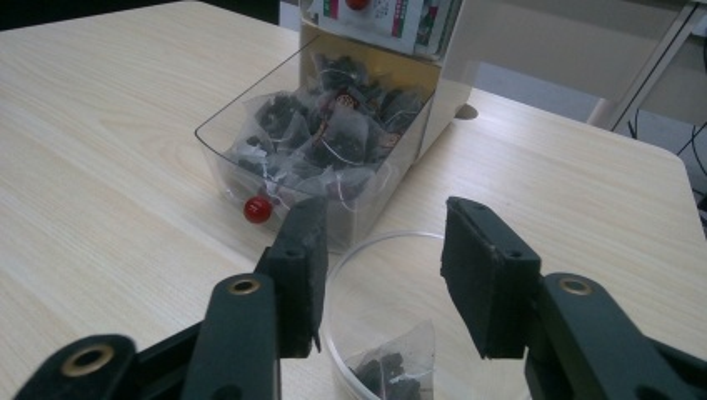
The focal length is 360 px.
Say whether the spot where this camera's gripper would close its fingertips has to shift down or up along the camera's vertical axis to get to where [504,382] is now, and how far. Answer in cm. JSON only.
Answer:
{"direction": "down", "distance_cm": 9.3}

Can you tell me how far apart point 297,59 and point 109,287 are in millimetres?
216

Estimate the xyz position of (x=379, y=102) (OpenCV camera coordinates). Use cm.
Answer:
(2.2, -8.1, 30.4)

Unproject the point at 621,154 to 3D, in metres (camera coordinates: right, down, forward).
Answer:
(0.302, -0.051, 0.405)

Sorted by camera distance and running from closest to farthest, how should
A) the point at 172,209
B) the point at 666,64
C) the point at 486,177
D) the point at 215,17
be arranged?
the point at 172,209 < the point at 486,177 < the point at 215,17 < the point at 666,64

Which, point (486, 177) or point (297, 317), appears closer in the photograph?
point (297, 317)

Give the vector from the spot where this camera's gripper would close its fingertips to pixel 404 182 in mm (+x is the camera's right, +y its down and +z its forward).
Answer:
(36, -22, 207)

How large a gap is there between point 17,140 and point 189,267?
0.703 ft

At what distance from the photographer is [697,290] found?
26.3 centimetres

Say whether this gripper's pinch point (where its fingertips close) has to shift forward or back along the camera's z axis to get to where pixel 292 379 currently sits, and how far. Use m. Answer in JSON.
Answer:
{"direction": "forward", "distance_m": 0.073}

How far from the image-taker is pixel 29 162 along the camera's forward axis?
0.285 m

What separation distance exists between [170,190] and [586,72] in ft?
5.122

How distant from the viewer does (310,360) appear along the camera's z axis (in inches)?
7.62

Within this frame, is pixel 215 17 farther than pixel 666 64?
No

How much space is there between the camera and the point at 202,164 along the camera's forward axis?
1.010ft

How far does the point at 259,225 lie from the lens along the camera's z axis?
262 mm

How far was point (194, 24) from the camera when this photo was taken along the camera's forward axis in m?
0.563

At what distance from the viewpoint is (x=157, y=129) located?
33.8 centimetres

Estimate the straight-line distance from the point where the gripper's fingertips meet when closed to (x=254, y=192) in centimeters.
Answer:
13.9

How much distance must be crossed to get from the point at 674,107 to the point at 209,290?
5.547ft

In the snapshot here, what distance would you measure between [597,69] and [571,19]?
21.3 centimetres

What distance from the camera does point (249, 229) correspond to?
0.259 meters

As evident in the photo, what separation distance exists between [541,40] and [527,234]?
4.529 ft

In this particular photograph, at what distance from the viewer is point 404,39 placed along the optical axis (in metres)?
0.248

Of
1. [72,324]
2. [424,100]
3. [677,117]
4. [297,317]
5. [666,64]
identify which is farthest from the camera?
[677,117]

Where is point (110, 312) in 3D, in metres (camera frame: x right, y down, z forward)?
(-0.135, 0.063, 0.201)

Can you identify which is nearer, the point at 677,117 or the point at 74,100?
the point at 74,100
